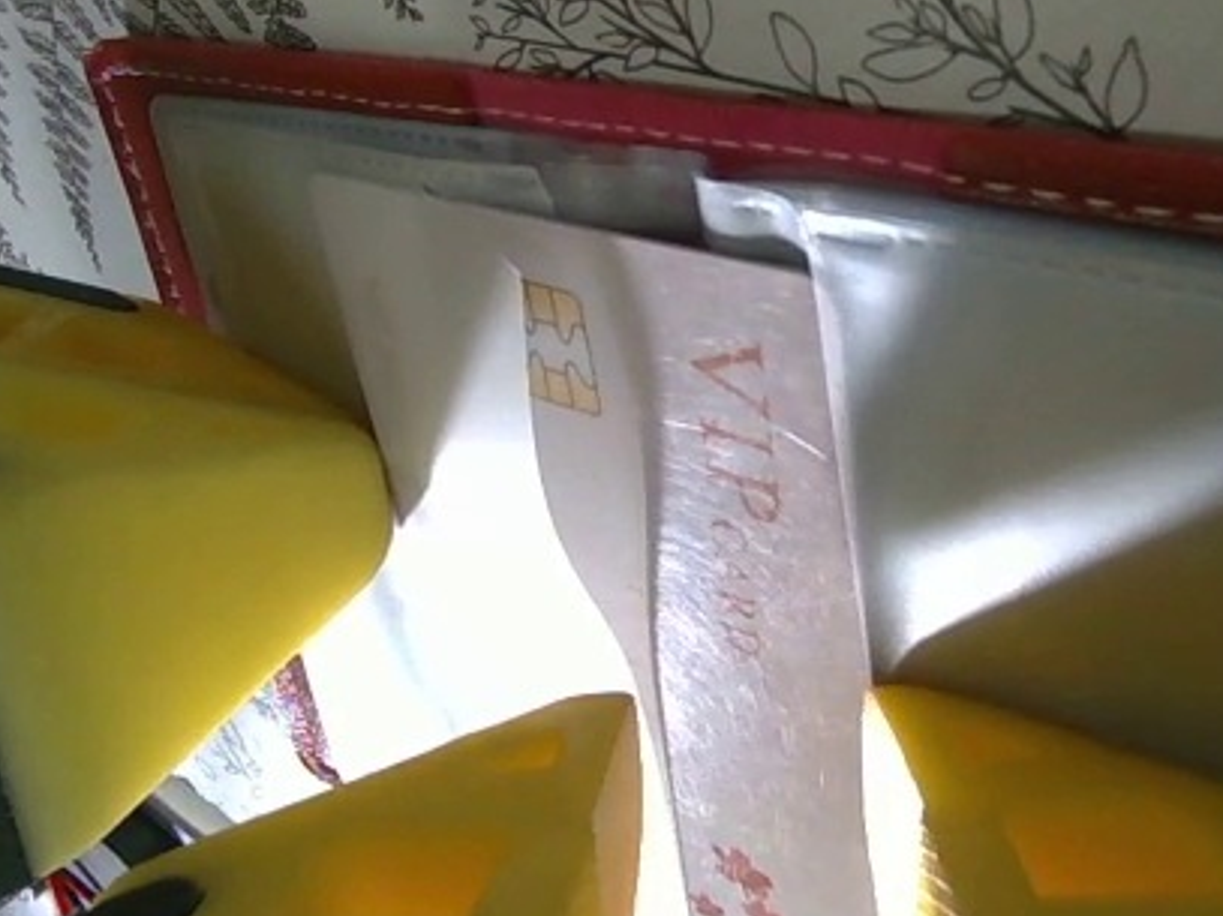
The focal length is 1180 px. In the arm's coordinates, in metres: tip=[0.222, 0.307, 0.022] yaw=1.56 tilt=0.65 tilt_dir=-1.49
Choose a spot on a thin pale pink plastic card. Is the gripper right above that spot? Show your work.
Thin pale pink plastic card: at (731, 542)
Where the gripper would land: (828, 670)
Gap right in the picture ~ -0.009 m
Gap up in the picture ~ 0.010 m
Picture right, in the arm's axes = (cos(yaw), sin(yaw)) = (cos(1.56), sin(1.56)) = (0.011, 1.000)
Picture up, in the arm's axes = (-sin(yaw), cos(yaw)) = (-1.000, 0.011)
Move = gap right * picture right + gap up * picture up = -0.009 * (0.011, 1.000) + 0.010 * (-1.000, 0.011) = (-0.010, -0.009) m
Goal = tip + move = (0.222, 0.307) + (-0.010, -0.009) = (0.212, 0.298) m
Length of the move = sqrt((-0.010)**2 + (-0.009)**2) = 0.013 m
Lined up (within 0.02 m)? 0.013 < 0.02, so yes
